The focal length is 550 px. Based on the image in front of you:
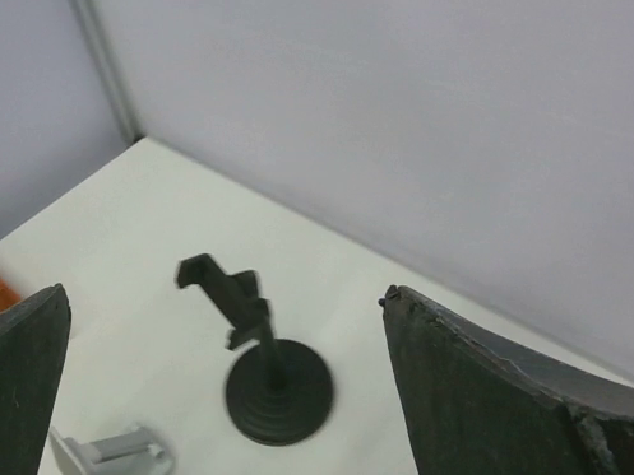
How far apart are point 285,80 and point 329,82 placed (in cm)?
6.3

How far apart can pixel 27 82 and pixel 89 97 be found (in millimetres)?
110

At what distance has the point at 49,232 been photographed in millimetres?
745

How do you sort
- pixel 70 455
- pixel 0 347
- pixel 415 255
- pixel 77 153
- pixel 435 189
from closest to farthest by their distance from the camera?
pixel 0 347 < pixel 70 455 < pixel 435 189 < pixel 415 255 < pixel 77 153

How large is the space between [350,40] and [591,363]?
15.12 inches

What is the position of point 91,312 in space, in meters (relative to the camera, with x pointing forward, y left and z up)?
(0.644, 0.277, -0.093)

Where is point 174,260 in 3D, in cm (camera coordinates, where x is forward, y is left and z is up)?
(69.2, 18.5, -2.9)

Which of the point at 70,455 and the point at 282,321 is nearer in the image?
the point at 70,455

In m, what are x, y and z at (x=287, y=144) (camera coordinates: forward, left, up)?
(0.679, 0.038, 0.114)

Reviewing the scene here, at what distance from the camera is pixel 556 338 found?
592 mm

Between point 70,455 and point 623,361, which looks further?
point 623,361

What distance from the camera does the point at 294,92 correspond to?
61.3cm

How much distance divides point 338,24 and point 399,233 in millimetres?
246

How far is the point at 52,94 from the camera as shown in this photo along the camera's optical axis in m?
0.776

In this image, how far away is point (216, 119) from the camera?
29.28 inches

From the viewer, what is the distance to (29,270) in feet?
2.283

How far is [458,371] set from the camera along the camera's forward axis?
0.349ft

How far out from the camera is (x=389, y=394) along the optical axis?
21.89 inches

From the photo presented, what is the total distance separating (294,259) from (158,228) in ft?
0.652

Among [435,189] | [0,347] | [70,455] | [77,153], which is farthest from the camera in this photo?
[77,153]

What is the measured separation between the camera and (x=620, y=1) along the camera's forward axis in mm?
375

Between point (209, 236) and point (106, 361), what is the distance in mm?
211

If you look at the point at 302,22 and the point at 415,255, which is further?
the point at 415,255
